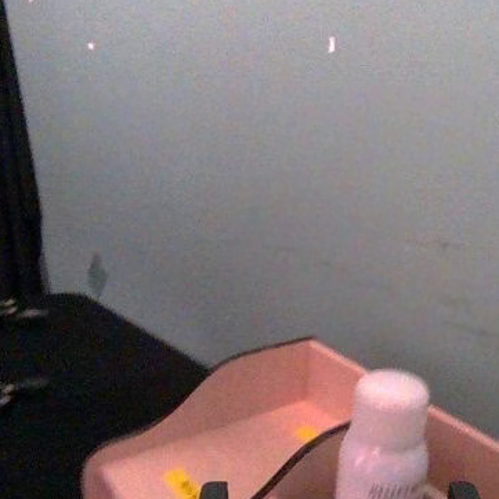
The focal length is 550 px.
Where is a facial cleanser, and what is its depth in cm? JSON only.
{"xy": [384, 472], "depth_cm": 25.3}
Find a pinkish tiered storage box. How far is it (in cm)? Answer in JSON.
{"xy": [208, 466], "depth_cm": 36.6}
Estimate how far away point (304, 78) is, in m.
0.474
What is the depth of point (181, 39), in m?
0.581
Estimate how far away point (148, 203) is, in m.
0.709
